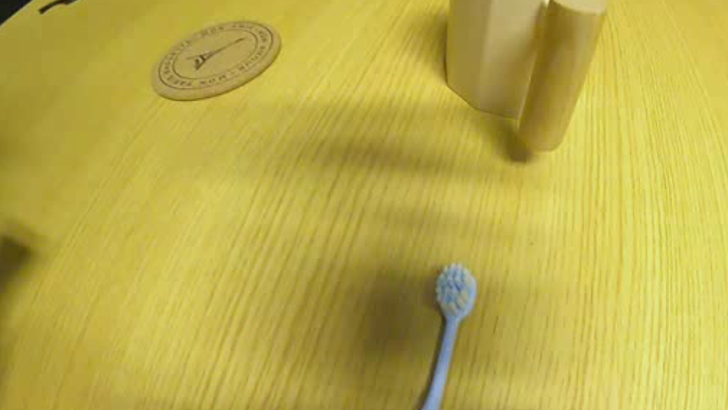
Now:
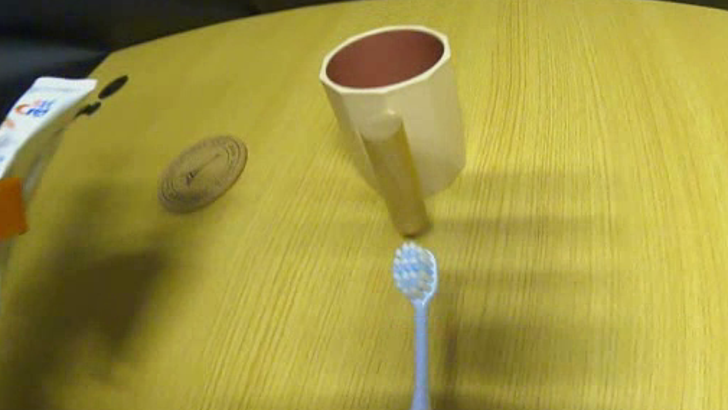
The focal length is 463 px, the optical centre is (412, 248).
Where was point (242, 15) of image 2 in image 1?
out of view
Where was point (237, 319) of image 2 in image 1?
[265, 243]
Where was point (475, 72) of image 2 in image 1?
hidden
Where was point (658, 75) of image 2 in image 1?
out of view
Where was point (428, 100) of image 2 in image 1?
out of view
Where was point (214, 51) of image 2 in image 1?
out of view
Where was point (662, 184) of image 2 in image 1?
out of view
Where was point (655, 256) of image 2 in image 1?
out of view
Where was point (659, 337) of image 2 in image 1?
out of view
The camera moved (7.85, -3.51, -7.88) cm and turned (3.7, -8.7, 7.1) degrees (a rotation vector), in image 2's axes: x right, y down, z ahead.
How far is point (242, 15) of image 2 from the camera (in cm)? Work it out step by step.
Same point in image 1: out of view, so can't triangulate
Depth ≈ 54.0 cm
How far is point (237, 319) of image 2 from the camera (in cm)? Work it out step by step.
Same point in image 1: (265, 243)
Lens distortion: too large to triangulate
Depth ≈ 27.5 cm
